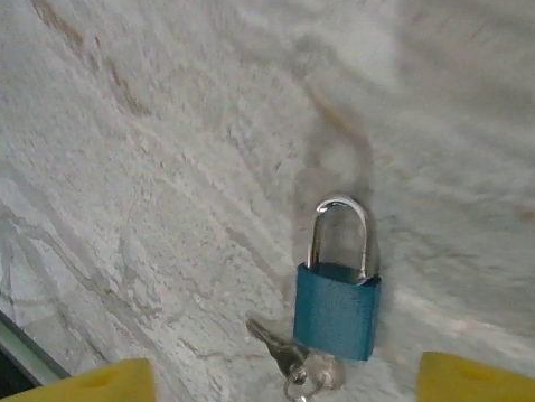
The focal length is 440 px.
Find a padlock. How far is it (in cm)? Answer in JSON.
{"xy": [338, 296], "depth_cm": 12.7}
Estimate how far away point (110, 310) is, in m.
0.219
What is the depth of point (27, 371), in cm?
29.4
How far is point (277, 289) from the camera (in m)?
0.152
